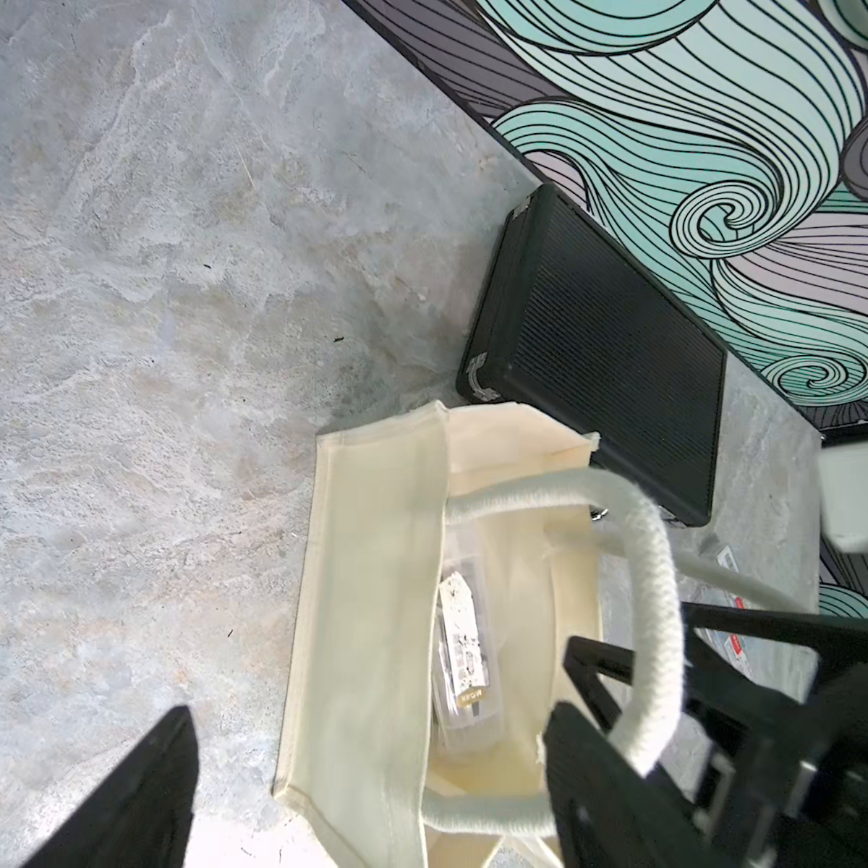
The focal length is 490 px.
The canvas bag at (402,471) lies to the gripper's right.
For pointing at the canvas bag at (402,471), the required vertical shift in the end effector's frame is down.
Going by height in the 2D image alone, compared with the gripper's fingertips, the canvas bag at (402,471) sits higher.
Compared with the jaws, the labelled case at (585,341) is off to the right.
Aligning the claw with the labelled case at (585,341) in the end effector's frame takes 20.1 cm right and 3.9 cm down.
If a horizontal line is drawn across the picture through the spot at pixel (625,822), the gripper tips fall above it.
